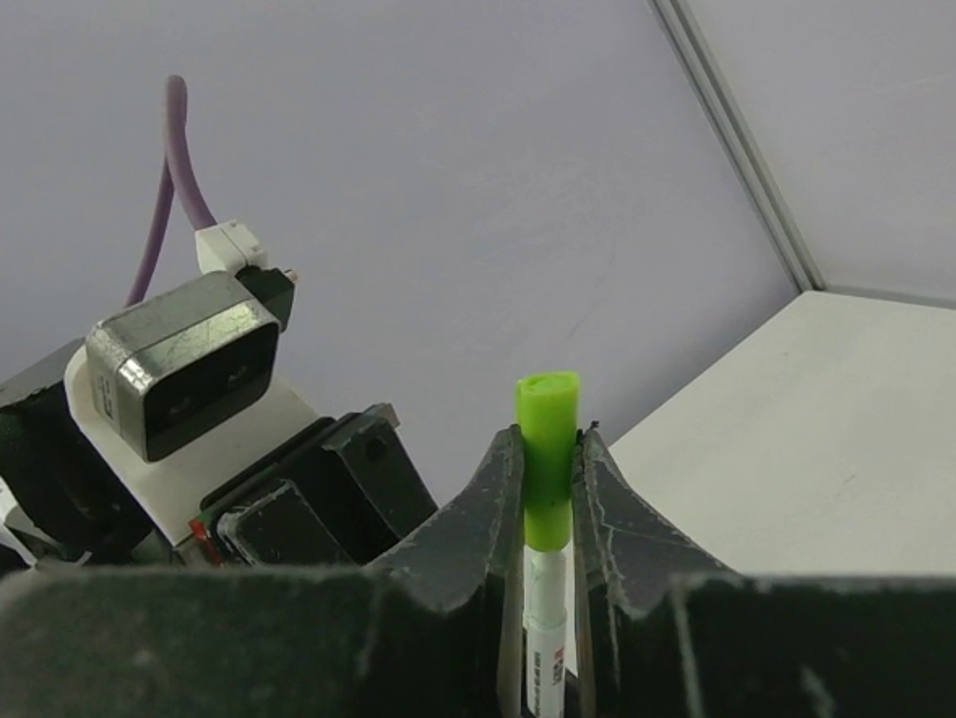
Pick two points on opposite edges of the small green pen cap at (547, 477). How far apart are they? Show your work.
Actual size ≈ 3.6 cm
Endpoints: (547, 372), (547, 549)
Size in pixels = 549 − 372 = 177 px
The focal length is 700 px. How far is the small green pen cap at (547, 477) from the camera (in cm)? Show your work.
Distance from the camera = focal length × actual size ÷ size in pixels = 700 × 3.6 ÷ 177 = 14.2 cm
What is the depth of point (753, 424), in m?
0.76
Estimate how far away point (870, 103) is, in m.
0.69
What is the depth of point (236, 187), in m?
0.74
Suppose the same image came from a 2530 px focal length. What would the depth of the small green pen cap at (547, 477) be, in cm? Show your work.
Distance from the camera = focal length × actual size ÷ size in pixels = 2530 × 3.6 ÷ 177 = 51.5 cm
